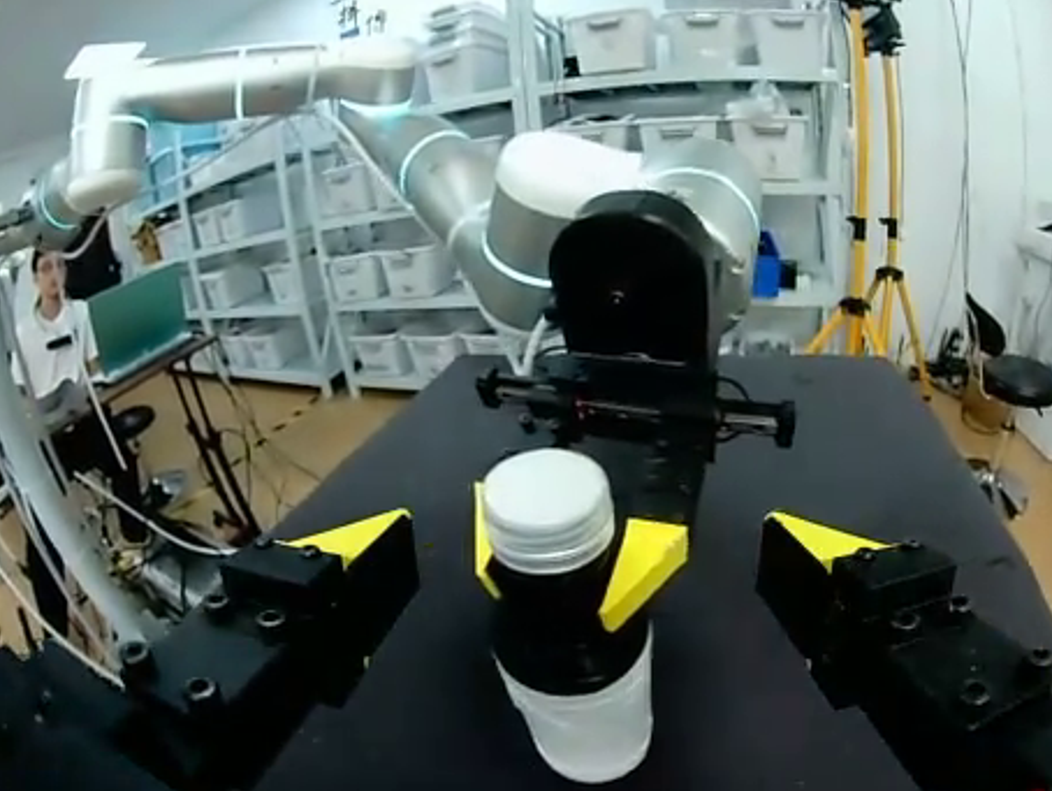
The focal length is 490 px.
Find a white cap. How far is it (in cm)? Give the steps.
Position in the image: (548, 499)
Endpoints: (485, 511), (612, 511)
Apparent size = 612 - 485 = 127 px
True size ≈ 3.7 cm
Depth = focal length * true size / apparent size = 490 * 3.7 / 127 = 14.3 cm
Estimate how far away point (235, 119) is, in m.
0.456
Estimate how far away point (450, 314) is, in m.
2.198
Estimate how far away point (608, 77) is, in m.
1.577
